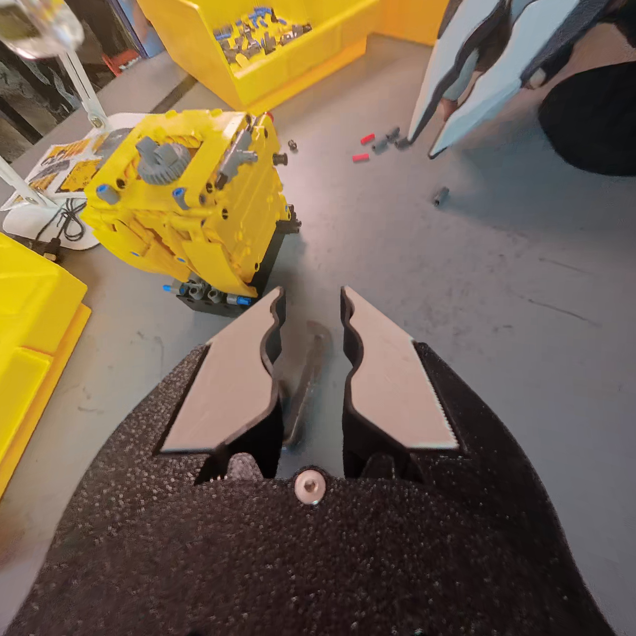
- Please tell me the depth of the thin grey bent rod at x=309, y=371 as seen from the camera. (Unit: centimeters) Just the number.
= 19.0
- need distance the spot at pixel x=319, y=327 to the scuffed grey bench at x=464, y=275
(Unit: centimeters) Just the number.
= 11.7
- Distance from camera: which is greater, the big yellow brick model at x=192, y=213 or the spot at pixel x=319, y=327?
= spot at pixel x=319, y=327
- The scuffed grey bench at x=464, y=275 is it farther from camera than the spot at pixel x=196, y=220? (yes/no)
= yes
